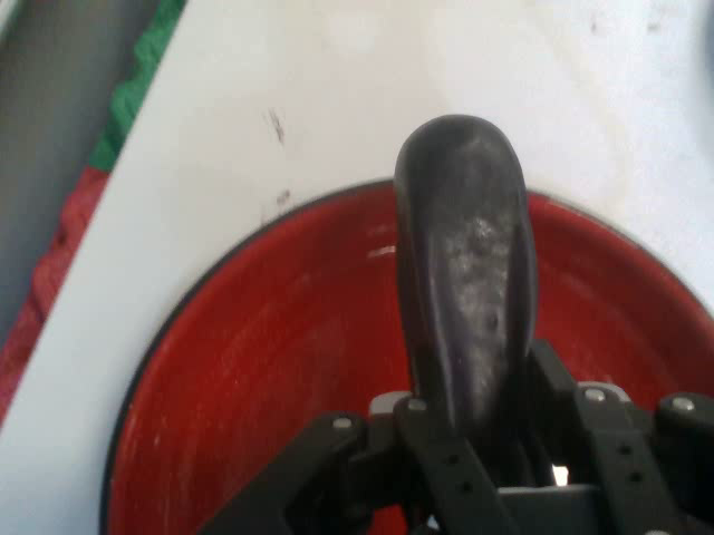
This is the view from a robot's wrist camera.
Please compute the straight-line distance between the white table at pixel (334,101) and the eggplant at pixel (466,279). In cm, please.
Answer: 16.9 cm
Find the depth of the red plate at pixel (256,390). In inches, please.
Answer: 10.7 in
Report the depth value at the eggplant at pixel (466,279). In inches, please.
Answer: 6.5 in
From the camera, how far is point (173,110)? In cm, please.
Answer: 30.3 cm
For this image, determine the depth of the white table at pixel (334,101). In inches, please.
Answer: 12.2 in
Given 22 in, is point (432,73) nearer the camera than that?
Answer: Yes
